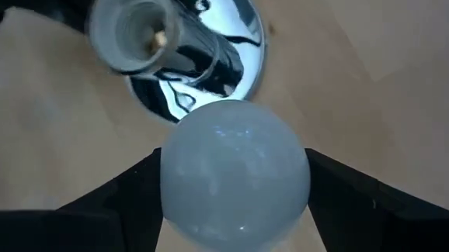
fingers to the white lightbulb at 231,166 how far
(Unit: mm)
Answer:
About 27 mm from the white lightbulb at 231,166.
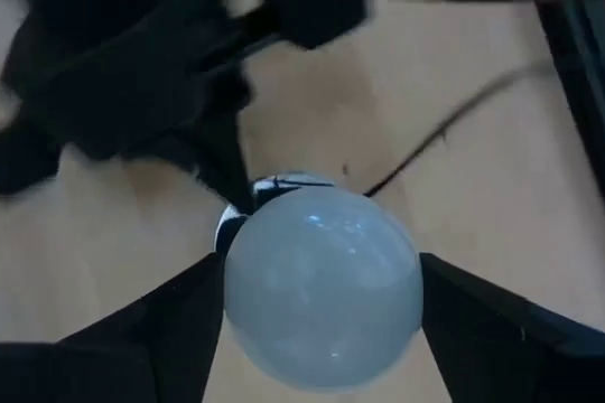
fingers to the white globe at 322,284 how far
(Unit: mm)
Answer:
About 10 mm from the white globe at 322,284.
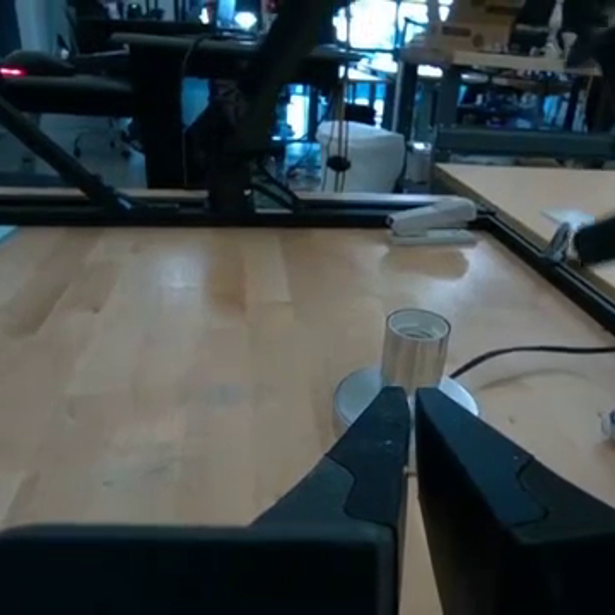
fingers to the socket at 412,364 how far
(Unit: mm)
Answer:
About 236 mm from the socket at 412,364.
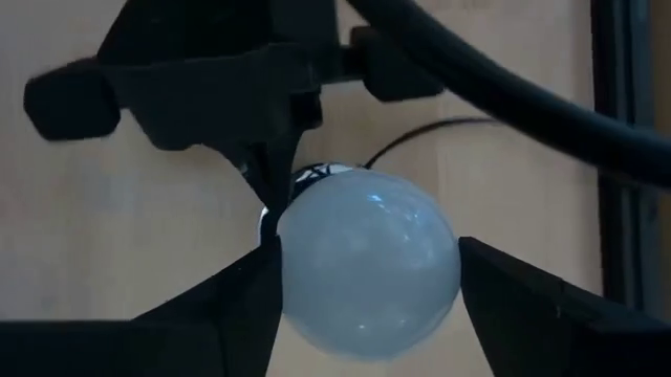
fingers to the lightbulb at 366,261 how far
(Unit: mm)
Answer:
About 13 mm from the lightbulb at 366,261.
